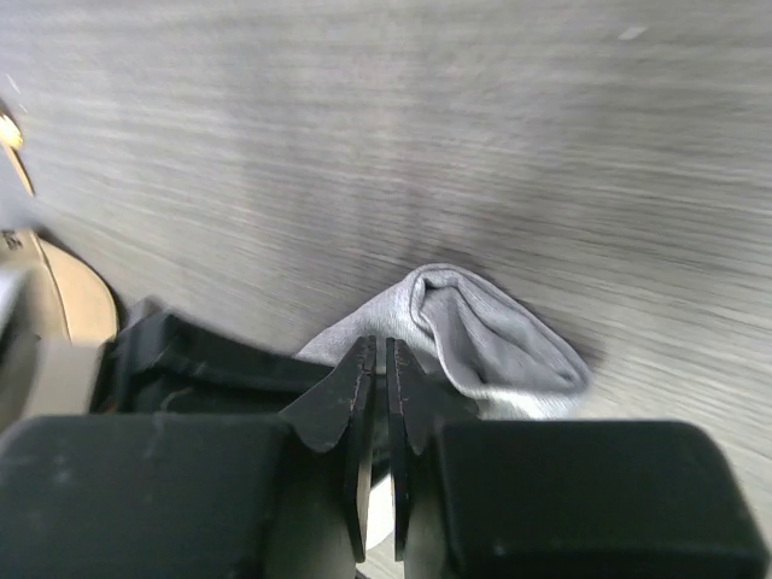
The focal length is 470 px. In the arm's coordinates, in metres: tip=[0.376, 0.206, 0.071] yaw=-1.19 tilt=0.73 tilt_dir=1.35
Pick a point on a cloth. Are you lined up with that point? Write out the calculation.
Cloth: pixel (462, 326)
Spot straight below the gripper: (454, 289)
Offset right in the picture: about 0.006 m
Offset up in the picture: about -0.013 m
Picture right, in the arm's axes = (cos(yaw), sin(yaw)) = (cos(-1.19), sin(-1.19)) = (0.372, -0.928)
Picture up, in the arm's axes = (-sin(yaw), cos(yaw)) = (0.928, 0.372)
Move = offset right * picture right + offset up * picture up = 0.006 * (0.372, -0.928) + (-0.013) * (0.928, 0.372) = (-0.010, -0.010) m
New position = tip + move = (0.376, 0.206) + (-0.010, -0.010) = (0.366, 0.196) m
Length of the move = sqrt((-0.010)^2 + (-0.010)^2) = 0.014 m
Lined up (within 0.02 m)? 0.014 < 0.02, so yes
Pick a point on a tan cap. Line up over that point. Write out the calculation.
Tan cap: pixel (70, 302)
Spot straight below the gripper: (454, 289)
Offset right in the picture: about -0.394 m
Offset up in the picture: about -0.133 m
Picture right, in the arm's axes = (cos(yaw), sin(yaw)) = (cos(-1.19), sin(-1.19)) = (0.372, -0.928)
Picture up, in the arm's axes = (-sin(yaw), cos(yaw)) = (0.928, 0.372)
Move = offset right * picture right + offset up * picture up = -0.394 * (0.372, -0.928) + (-0.133) * (0.928, 0.372) = (-0.270, 0.316) m
New position = tip + move = (0.376, 0.206) + (-0.270, 0.316) = (0.106, 0.522) m
Length of the move = sqrt((-0.270)^2 + 0.316^2) = 0.416 m
Lined up to begin with (within 0.02 m)? 0.416 >= 0.02, so no
